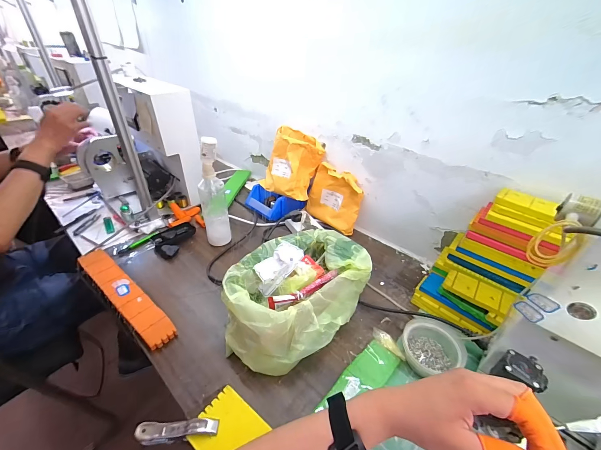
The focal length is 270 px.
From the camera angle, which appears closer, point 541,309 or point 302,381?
point 541,309

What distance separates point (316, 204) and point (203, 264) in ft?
1.197

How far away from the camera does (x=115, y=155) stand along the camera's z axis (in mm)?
791

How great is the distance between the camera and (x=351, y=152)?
2.310ft

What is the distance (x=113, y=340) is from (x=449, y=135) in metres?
1.263

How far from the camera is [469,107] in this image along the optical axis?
502 mm

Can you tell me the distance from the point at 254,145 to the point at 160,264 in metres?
0.531

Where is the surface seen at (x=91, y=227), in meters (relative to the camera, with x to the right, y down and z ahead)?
(-0.588, 0.008, 0.747)

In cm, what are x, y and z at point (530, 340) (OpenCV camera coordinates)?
(34.1, 17.2, 39.5)

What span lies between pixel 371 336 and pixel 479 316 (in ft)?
0.644

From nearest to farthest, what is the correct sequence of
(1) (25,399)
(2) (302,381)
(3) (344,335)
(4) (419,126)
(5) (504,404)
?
(5) (504,404)
(2) (302,381)
(3) (344,335)
(4) (419,126)
(1) (25,399)

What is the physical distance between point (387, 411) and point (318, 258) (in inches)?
13.13

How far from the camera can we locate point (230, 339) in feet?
1.513

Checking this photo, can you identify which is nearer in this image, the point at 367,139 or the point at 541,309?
the point at 541,309

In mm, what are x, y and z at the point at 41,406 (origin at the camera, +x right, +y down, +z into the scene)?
(-1046, 735, 1071)

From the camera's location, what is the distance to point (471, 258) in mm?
508

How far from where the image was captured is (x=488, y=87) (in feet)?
1.577

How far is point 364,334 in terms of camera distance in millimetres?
509

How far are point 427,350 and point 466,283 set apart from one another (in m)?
0.154

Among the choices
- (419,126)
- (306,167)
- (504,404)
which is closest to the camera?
(504,404)

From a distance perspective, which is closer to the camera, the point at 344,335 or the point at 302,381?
the point at 302,381

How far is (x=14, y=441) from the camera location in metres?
0.961

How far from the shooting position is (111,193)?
818 mm
